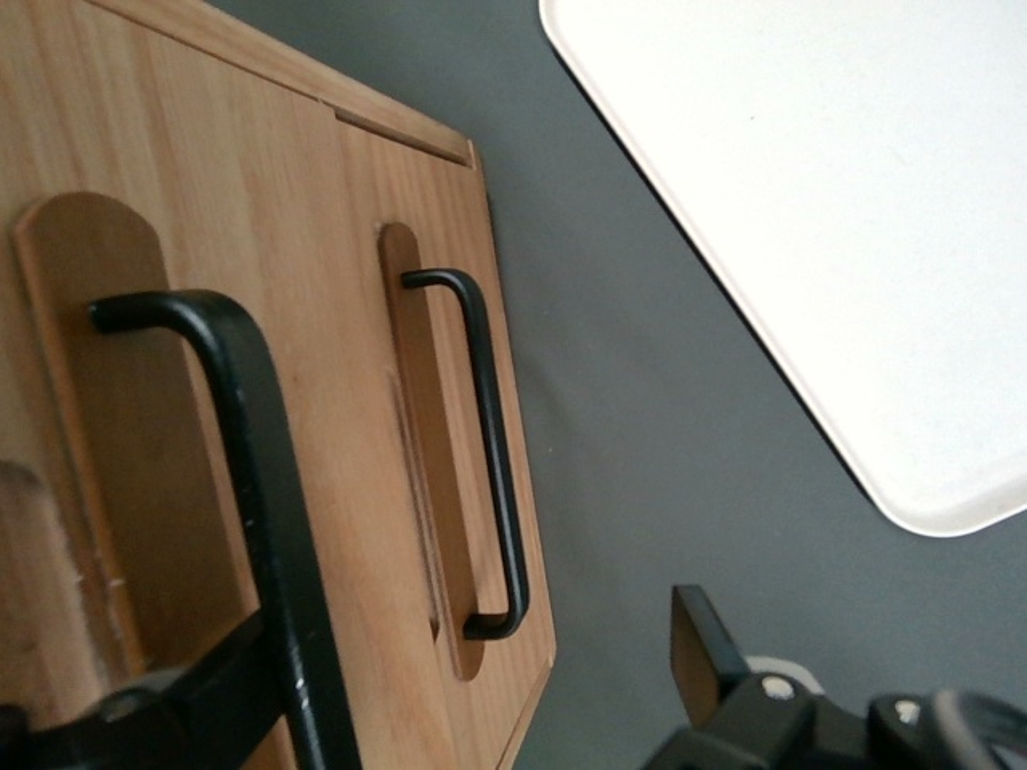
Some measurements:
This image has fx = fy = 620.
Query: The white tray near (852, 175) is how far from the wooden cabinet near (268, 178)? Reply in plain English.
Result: The white tray near (852, 175) lies at a distance from the wooden cabinet near (268, 178) of about 286 millimetres.
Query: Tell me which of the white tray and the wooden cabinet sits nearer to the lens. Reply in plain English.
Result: From the camera's viewpoint, the closer of the white tray and the wooden cabinet is the wooden cabinet.
